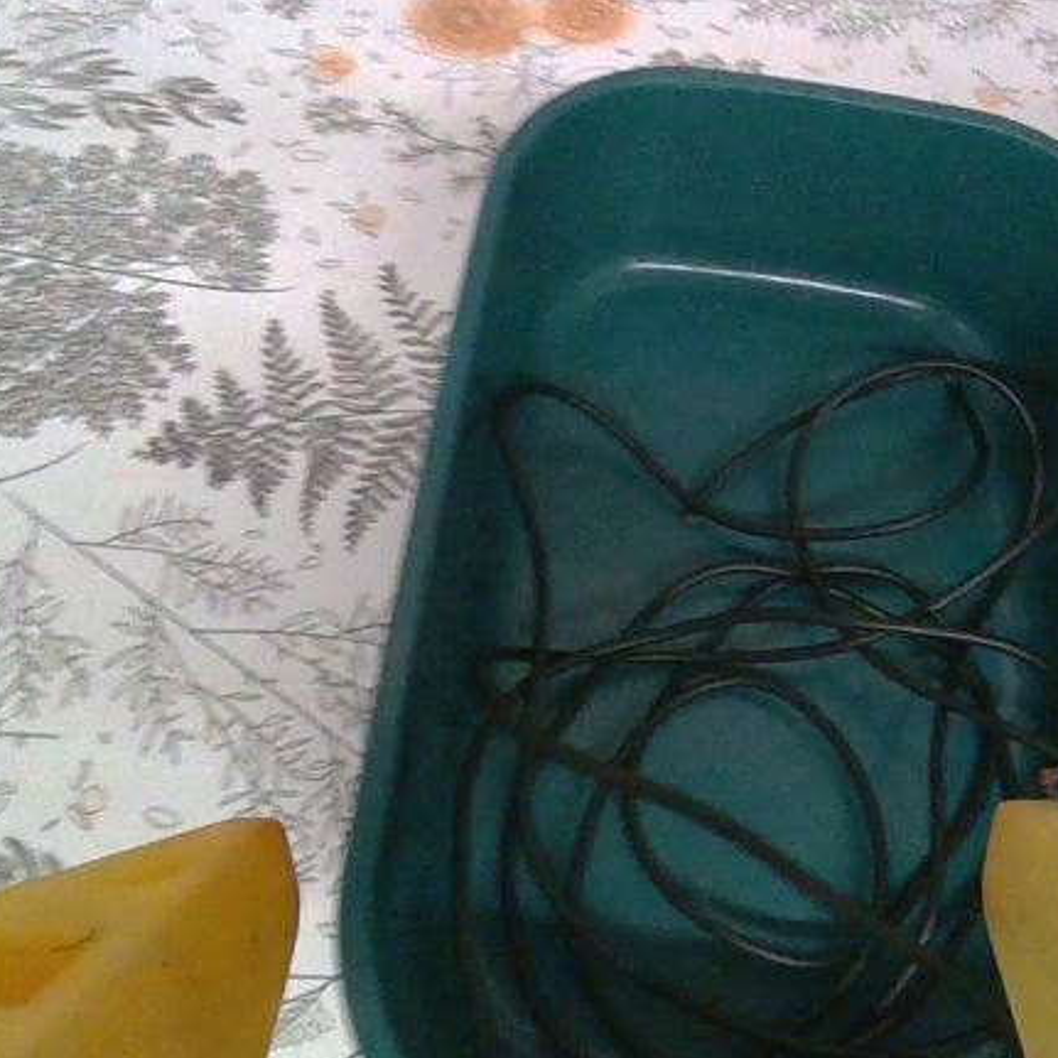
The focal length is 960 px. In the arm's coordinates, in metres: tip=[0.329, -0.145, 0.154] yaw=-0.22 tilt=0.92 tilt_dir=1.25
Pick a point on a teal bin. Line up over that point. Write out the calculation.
Teal bin: at (703, 249)
Spot straight below the gripper: (561, 930)
Gap right in the image: about 0.038 m
Gap up in the image: about 0.184 m
Image right, in the arm's axes = (cos(yaw), sin(yaw)) = (cos(-0.22), sin(-0.22)) = (0.976, -0.218)
Image up, in the arm's axes = (-sin(yaw), cos(yaw)) = (0.218, 0.976)
Move = gap right * image right + gap up * image up = 0.038 * (0.976, -0.218) + 0.184 * (0.218, 0.976) = (0.077, 0.171) m
New position = tip + move = (0.329, -0.145) + (0.077, 0.171) = (0.406, 0.026) m
Length of the move = sqrt(0.077^2 + 0.171^2) = 0.188 m
Lined up to begin with (within 0.02 m)? 0.188 >= 0.02, so no
